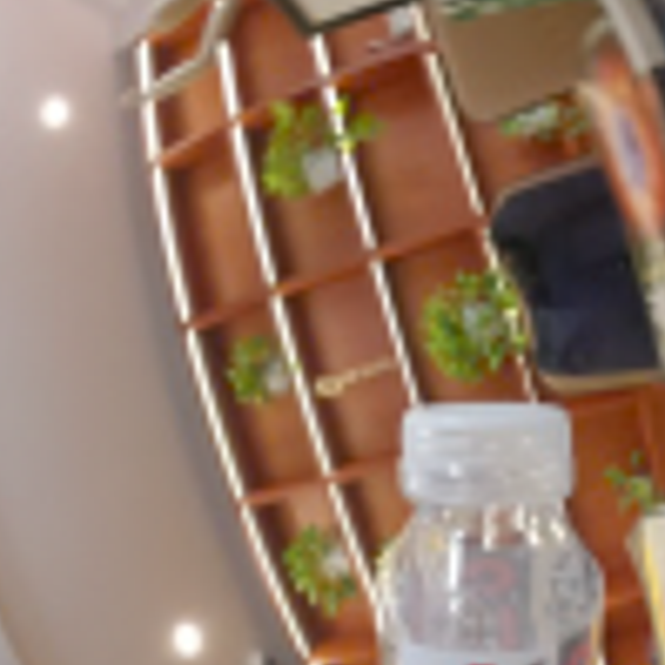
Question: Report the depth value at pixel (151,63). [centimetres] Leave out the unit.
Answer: 266.6

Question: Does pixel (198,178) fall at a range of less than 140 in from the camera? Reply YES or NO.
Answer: YES

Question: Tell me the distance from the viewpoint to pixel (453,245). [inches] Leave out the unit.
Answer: 90.3

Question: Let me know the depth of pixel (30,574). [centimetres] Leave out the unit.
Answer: 160.1

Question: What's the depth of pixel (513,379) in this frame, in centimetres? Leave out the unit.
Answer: 222.3

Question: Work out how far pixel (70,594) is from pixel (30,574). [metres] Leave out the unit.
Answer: 0.177

